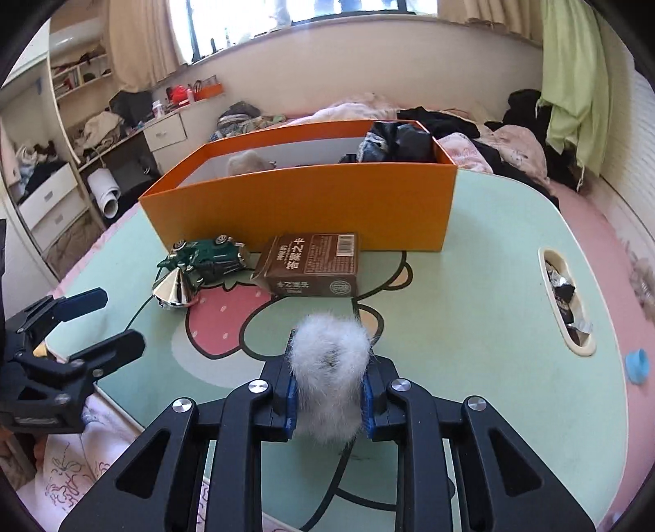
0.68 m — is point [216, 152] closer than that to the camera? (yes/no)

yes

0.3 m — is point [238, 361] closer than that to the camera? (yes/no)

yes

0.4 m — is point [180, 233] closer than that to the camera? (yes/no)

yes

